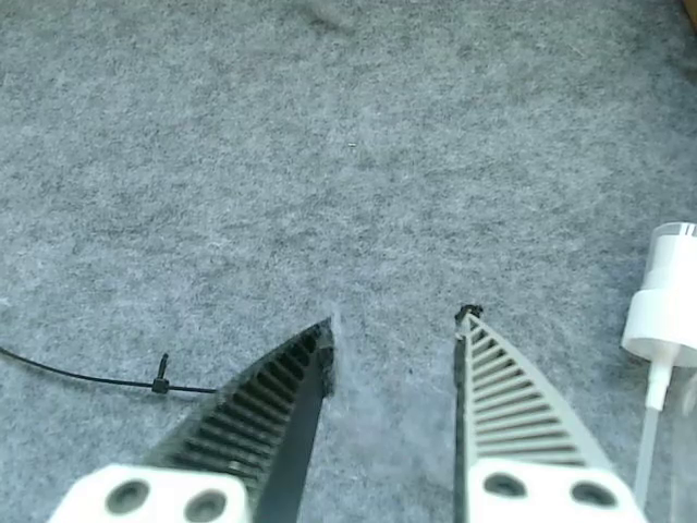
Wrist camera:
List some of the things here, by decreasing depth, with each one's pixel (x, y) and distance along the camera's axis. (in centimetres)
1. black zip tie: [160, 385], 17.4 cm
2. white pump dispenser: [660, 328], 14.3 cm

